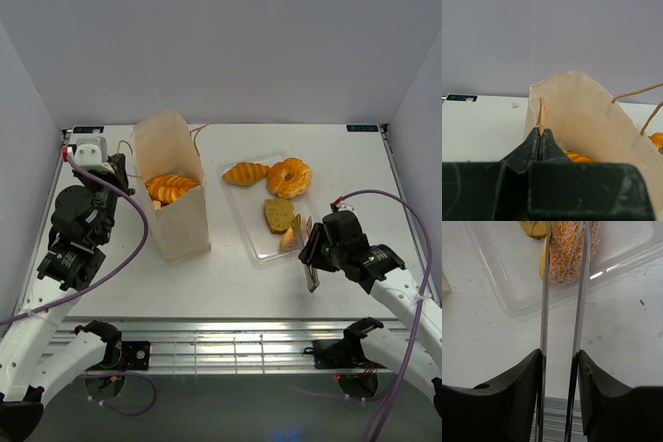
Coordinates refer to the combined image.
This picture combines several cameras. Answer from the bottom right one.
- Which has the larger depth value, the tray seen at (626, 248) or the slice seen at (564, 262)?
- The tray
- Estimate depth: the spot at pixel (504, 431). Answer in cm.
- 6.9 cm
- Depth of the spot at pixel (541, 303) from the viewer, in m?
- 0.276 m
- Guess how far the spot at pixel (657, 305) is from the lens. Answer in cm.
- 21.5 cm
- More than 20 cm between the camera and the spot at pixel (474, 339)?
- Yes
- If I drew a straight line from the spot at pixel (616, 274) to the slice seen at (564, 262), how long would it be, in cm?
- 8.1 cm
